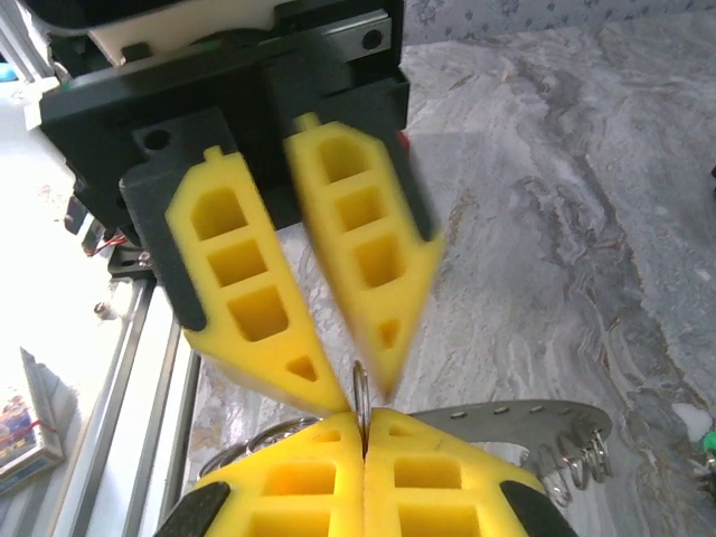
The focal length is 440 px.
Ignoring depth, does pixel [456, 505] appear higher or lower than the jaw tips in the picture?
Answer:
Lower.
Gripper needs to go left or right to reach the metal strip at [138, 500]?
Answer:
Left.
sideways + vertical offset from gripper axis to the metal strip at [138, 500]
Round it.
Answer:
5 inches left, 6 inches down.
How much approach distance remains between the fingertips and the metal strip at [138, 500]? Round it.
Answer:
Around 4 inches.
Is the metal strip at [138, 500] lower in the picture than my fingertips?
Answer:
Yes.
